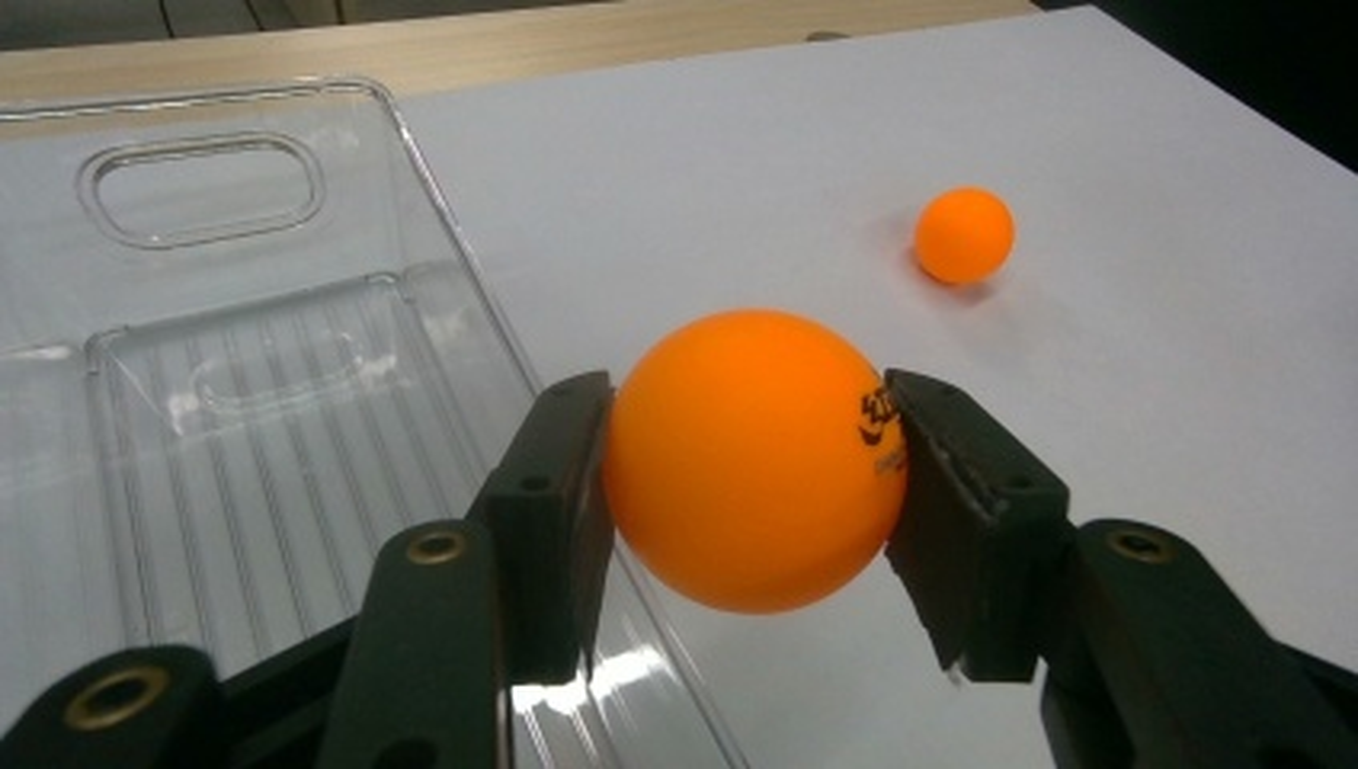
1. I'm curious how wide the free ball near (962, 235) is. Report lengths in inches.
1.5 in wide.
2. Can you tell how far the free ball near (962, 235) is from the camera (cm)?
Somewhere near 28.2 cm.
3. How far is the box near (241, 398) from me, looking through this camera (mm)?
That's 207 mm.
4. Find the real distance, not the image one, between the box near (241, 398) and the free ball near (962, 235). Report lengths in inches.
About 10.5 in, straight-line.
